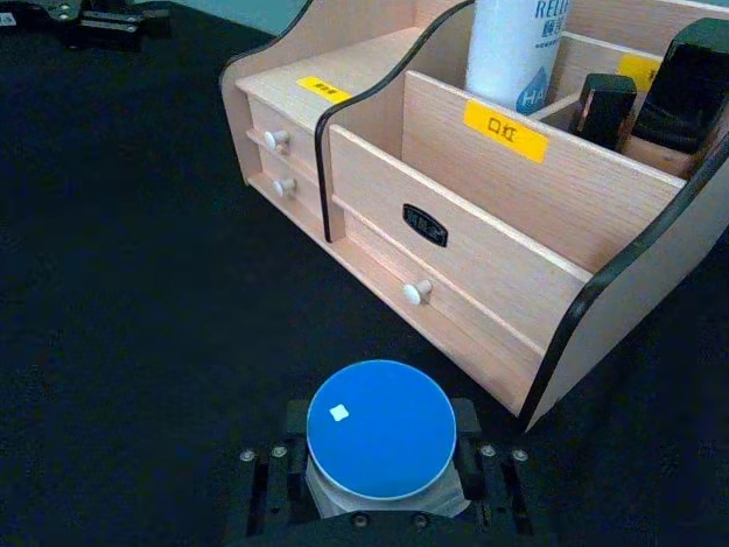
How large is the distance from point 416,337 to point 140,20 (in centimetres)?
29.7

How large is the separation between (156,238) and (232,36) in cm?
43.8

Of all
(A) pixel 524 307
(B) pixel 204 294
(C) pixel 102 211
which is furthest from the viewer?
(C) pixel 102 211

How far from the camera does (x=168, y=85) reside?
0.522m

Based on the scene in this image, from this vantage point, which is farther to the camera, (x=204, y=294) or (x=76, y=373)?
(x=204, y=294)

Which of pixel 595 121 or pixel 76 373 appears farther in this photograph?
pixel 76 373

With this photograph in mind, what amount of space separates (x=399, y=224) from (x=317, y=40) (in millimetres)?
187

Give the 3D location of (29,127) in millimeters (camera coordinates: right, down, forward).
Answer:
(-341, -149, 459)

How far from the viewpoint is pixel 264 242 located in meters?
0.323

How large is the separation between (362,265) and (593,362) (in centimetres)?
14.1

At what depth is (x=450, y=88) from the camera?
246 mm

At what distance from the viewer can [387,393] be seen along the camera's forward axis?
0.486 feet

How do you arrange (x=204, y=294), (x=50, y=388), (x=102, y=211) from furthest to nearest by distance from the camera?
(x=102, y=211) > (x=204, y=294) > (x=50, y=388)

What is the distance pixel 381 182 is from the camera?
0.235 meters

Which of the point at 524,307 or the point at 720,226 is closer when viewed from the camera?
the point at 524,307

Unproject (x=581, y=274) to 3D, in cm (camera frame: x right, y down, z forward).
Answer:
(7.7, 0.0, 16.4)

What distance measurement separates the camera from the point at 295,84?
30.8cm

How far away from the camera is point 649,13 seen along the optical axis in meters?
0.253

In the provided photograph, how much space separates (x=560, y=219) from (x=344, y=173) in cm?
11.7

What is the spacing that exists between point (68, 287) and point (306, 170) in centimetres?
17.4

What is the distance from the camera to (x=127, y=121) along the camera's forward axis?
462 millimetres

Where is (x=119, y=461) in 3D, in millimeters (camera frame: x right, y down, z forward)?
(-116, 89, 215)

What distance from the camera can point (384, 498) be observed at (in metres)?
0.128
